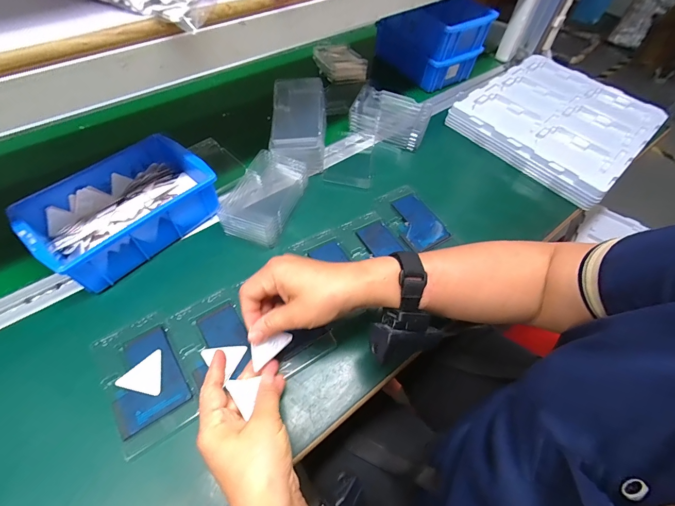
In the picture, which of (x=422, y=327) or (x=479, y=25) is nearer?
(x=422, y=327)

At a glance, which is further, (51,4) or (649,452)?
(51,4)

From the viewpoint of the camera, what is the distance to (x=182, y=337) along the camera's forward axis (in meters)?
0.36

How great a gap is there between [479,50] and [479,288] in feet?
1.86

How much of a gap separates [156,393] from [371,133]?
485 mm

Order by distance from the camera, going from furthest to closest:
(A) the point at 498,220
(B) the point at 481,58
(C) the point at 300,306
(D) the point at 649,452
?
1. (B) the point at 481,58
2. (A) the point at 498,220
3. (C) the point at 300,306
4. (D) the point at 649,452

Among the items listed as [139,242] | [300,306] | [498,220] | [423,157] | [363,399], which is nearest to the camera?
[300,306]

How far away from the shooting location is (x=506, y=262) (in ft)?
1.06

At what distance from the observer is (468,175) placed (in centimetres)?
57.1

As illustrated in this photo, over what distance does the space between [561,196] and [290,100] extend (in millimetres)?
457

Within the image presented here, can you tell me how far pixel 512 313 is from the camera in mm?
330

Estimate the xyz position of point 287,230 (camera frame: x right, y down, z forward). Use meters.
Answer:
(-0.068, -0.031, 0.451)

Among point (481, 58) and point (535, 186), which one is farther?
point (481, 58)

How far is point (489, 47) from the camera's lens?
78.2cm

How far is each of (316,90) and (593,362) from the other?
0.48 m

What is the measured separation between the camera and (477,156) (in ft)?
1.94

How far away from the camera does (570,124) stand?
0.58 meters

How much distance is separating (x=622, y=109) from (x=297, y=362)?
748 mm

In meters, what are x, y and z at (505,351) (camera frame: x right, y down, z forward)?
(0.248, 0.145, 0.486)

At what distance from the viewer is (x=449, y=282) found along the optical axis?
1.035ft

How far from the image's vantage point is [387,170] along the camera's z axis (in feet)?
1.82

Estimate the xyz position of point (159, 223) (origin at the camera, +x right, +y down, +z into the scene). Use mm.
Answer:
(-213, -36, 395)

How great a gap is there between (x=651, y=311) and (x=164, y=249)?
1.560 feet
